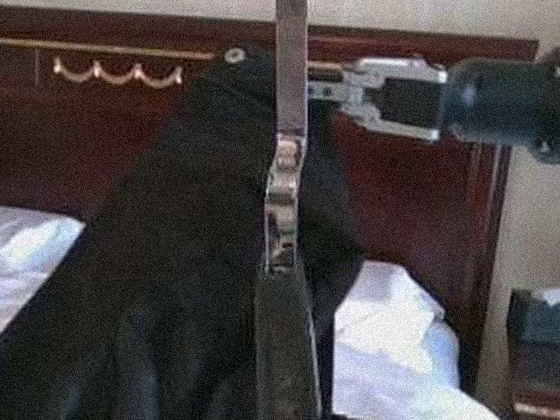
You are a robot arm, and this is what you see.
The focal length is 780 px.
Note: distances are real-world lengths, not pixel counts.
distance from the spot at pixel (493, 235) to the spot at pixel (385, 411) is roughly 91 cm
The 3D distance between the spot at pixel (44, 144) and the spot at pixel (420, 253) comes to 101 cm.
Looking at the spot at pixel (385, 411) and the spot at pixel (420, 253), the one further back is the spot at pixel (420, 253).
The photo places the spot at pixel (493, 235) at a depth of 181 cm.
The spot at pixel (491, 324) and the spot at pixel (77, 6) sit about 131 cm from each other.
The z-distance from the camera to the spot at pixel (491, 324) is 185 cm.
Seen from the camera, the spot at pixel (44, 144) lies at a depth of 203 cm.
